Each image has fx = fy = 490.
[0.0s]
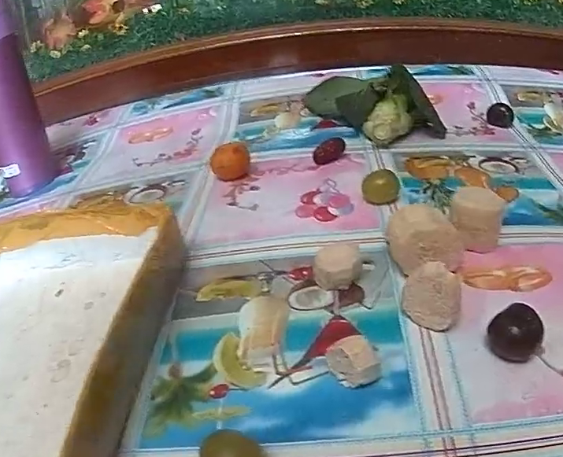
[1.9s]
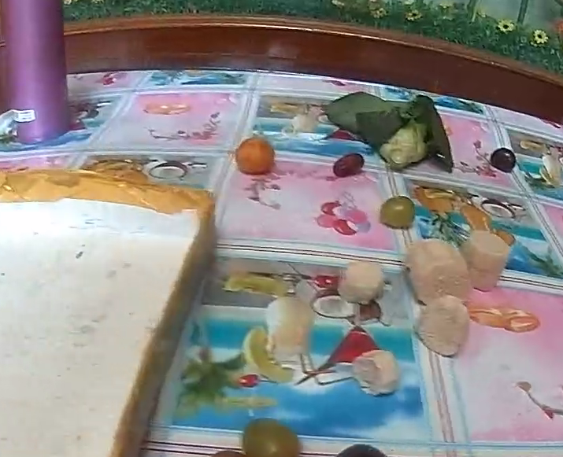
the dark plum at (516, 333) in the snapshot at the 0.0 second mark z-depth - 19.1 cm
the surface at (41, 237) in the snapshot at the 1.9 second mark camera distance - 31.1 cm
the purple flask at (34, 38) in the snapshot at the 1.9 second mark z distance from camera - 41.4 cm
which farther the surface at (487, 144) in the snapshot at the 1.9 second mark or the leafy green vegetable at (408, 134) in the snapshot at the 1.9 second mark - the surface at (487, 144) in the snapshot at the 1.9 second mark
